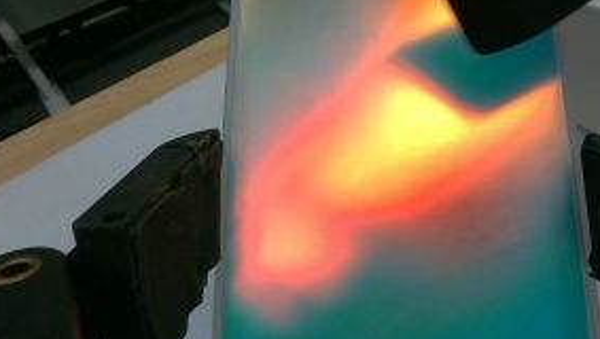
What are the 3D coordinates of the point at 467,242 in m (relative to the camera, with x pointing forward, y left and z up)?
(0.084, -0.031, -0.014)

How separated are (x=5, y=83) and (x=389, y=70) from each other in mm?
2073

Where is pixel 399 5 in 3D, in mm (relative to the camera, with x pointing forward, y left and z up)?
(93, -21, 34)

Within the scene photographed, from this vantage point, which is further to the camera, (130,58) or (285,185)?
(130,58)

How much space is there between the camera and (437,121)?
0.088 metres

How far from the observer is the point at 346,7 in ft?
0.308

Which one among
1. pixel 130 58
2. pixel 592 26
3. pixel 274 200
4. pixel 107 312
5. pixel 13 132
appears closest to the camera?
pixel 107 312

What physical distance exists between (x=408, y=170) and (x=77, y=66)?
6.472ft

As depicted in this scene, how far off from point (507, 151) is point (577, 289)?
2.8 centimetres

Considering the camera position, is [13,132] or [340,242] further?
[13,132]

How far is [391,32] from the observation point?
92 mm

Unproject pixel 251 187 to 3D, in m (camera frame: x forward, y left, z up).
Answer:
(0.092, 0.009, -0.003)

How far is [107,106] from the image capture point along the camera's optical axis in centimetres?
46.7

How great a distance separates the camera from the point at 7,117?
165.5 centimetres

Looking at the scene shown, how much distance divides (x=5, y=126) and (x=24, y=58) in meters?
0.250

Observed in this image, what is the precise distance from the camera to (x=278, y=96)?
0.093m

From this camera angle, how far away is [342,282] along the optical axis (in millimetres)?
87

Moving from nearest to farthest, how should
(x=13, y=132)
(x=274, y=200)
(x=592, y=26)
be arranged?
(x=274, y=200)
(x=592, y=26)
(x=13, y=132)

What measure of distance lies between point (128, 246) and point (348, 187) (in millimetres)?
41

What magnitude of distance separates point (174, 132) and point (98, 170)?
62 mm

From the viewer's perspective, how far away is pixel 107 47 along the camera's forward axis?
189.4 cm

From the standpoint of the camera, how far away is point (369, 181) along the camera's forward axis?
90 millimetres

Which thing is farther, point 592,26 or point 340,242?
point 592,26
